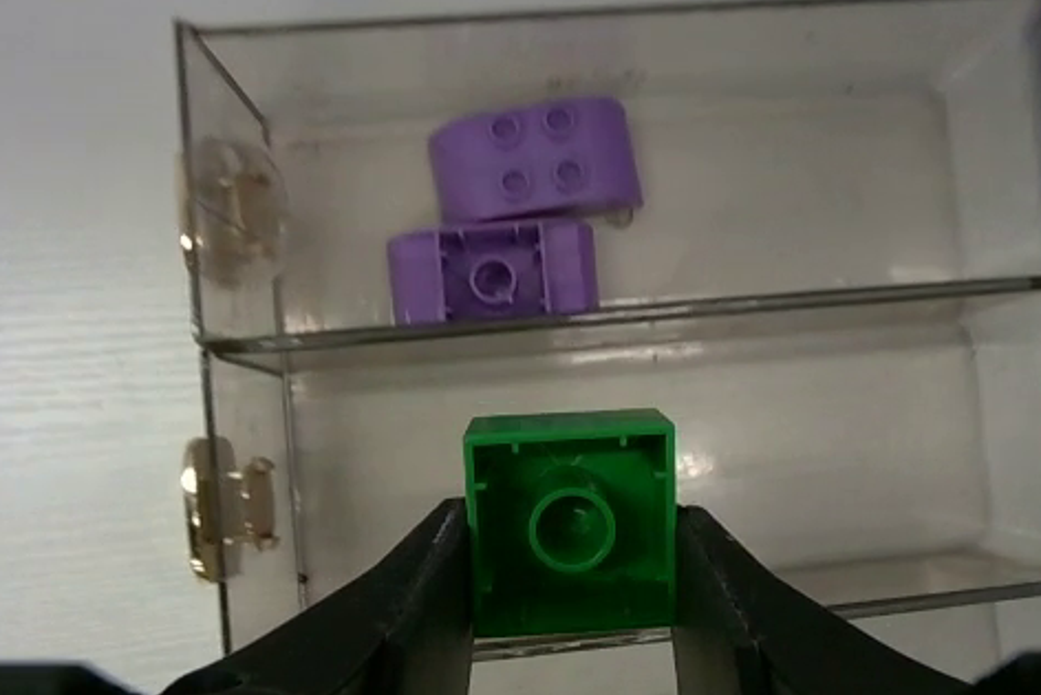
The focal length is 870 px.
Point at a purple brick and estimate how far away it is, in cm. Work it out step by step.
Pixel: (543, 159)
Edge pixels: (433, 170), (630, 150)
Apparent size = √((630 − 433)² + (170 − 150)²) = 198 px
Actual size ≈ 6.0 cm
Distance = focal length × actual size ÷ apparent size = 870 × 6.0 ÷ 198 = 26.4 cm
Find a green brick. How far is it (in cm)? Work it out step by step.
Pixel: (572, 512)
Edge pixels: (472, 527), (674, 519)
Apparent size = √((674 − 472)² + (527 − 519)²) = 202 px
Actual size ≈ 3.1 cm
Distance = focal length × actual size ÷ apparent size = 870 × 3.1 ÷ 202 = 13.4 cm
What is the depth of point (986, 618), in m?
0.280
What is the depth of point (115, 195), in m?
0.266
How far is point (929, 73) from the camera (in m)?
0.282
